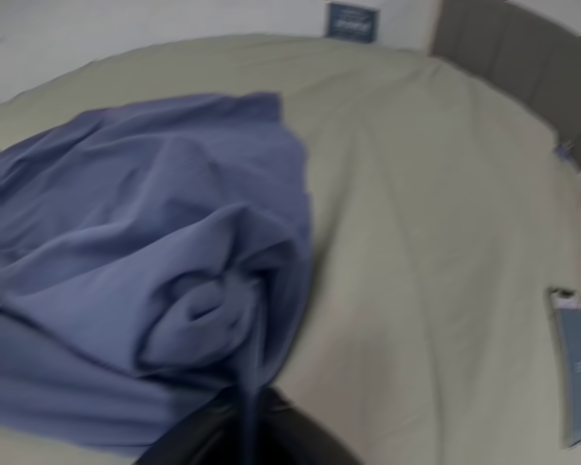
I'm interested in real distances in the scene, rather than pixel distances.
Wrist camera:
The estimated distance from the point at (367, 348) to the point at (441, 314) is 59 millimeters.
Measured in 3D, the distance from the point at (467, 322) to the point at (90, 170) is 316 millimeters.
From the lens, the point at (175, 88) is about 324 millimeters away.
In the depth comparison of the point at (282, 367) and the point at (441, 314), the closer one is the point at (282, 367).
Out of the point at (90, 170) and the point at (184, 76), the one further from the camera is the point at (184, 76).
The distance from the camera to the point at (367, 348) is 132 millimeters.
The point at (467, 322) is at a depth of 146 millimeters.
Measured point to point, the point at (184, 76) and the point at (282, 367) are 430 millimeters apart.
